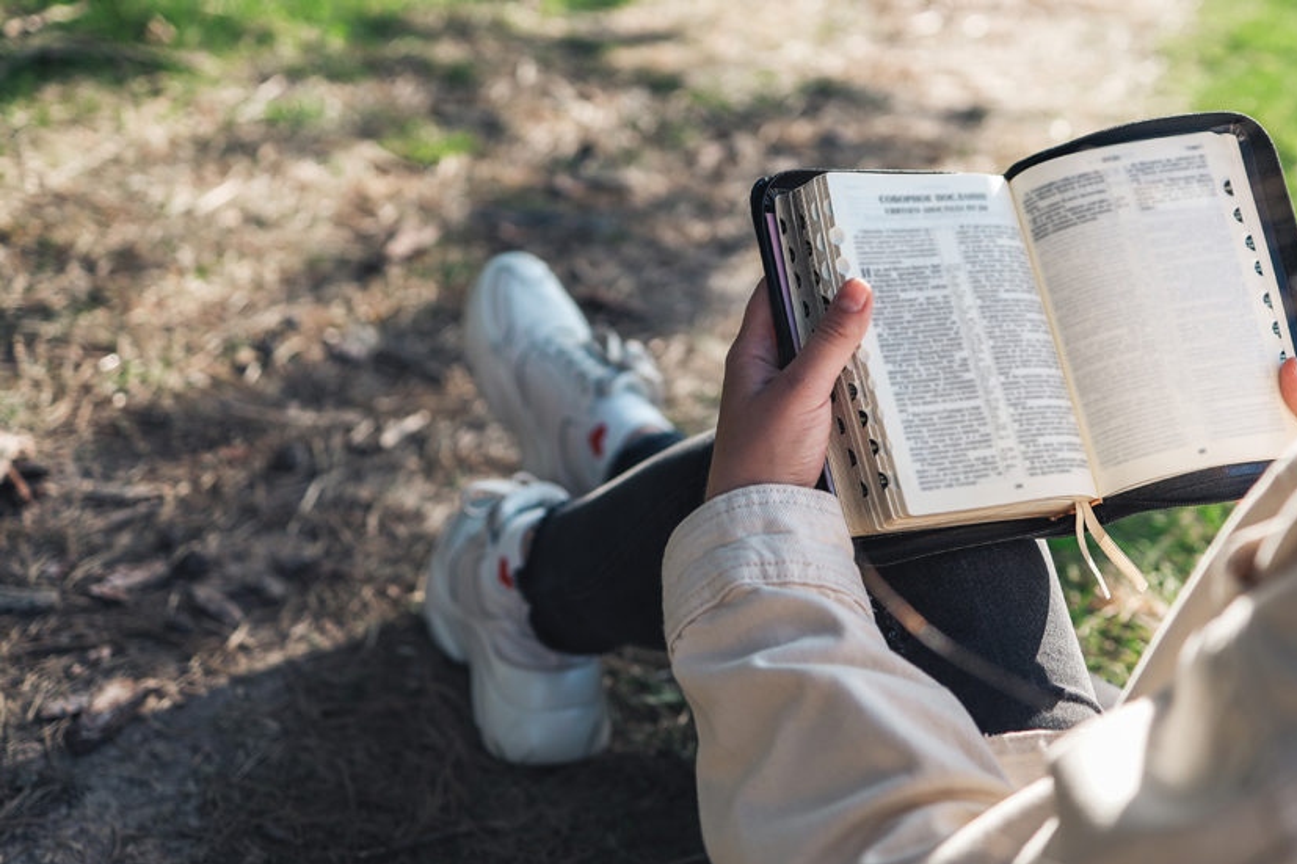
**Question:** For my lab report, what is the width of the white sneaker seen at <502, 632>?
**Answer:** Roughly 10.4 cm

**Question:** What distance is the jacket cuff seen at <756, 551> from the camera at?
**Answer:** Roughly 63.8 cm

